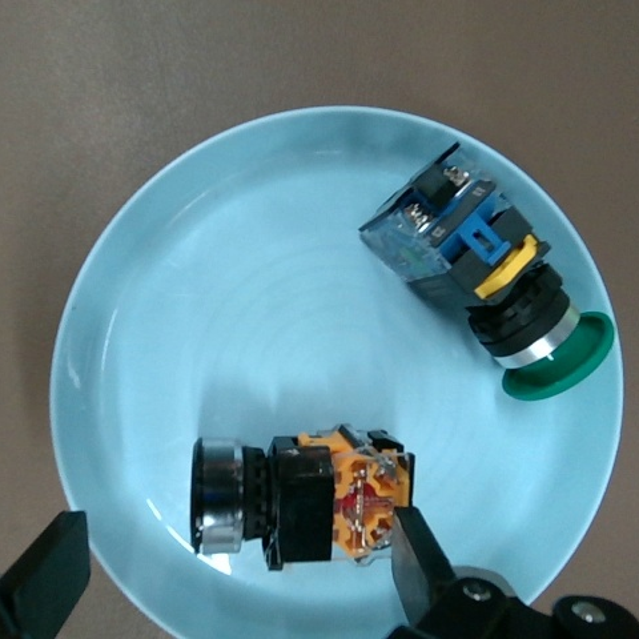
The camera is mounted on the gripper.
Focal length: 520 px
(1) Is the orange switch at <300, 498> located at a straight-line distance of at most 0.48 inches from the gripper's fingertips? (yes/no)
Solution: No.
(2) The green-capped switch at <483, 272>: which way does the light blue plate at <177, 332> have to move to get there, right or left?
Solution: right
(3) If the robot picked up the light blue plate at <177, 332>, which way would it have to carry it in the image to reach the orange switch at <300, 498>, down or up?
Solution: down
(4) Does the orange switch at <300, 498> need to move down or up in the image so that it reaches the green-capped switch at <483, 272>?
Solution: up
